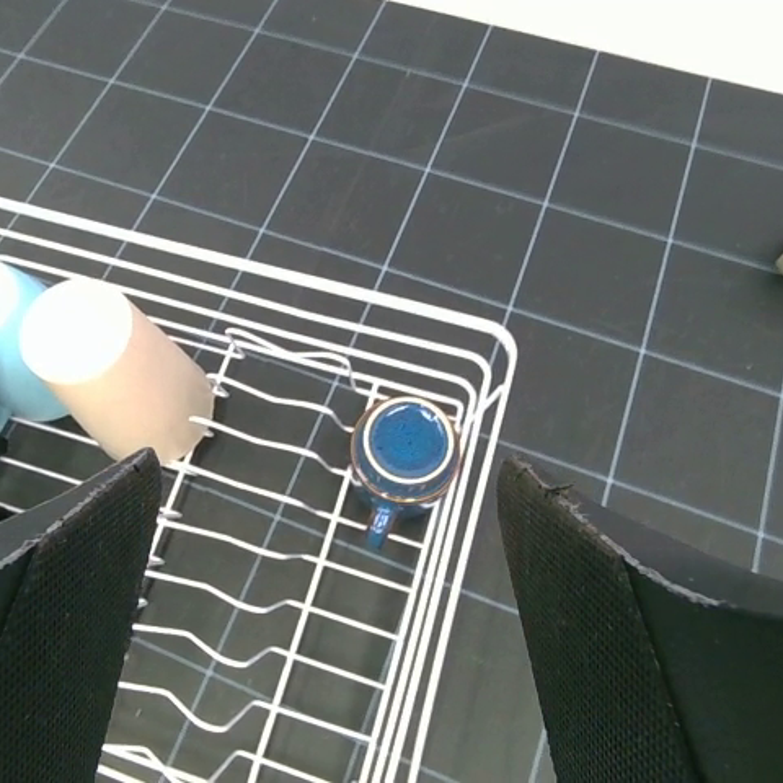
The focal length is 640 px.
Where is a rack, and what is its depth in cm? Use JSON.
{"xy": [312, 685], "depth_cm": 40.3}
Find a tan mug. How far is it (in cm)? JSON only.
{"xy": [124, 379], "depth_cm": 33.6}
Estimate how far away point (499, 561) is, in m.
0.429
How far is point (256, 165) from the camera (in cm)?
56.1
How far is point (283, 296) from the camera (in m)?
0.511
